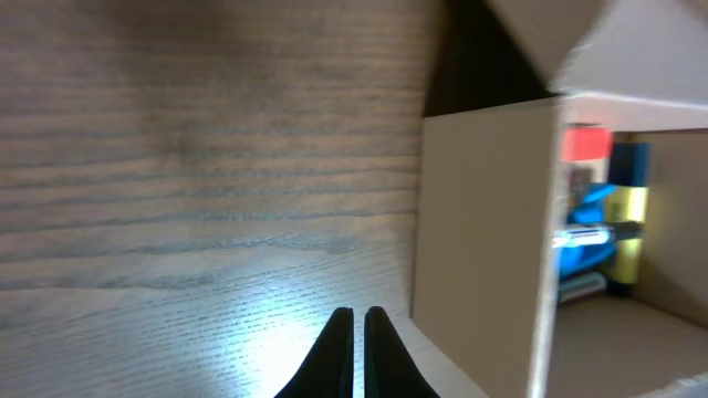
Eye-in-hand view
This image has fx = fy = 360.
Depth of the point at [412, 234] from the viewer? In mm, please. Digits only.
231
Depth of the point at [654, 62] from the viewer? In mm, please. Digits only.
167
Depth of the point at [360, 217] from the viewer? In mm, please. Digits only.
216
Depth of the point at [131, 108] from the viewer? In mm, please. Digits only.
167
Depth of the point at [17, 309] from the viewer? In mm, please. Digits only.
163
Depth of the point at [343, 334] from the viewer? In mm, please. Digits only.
76
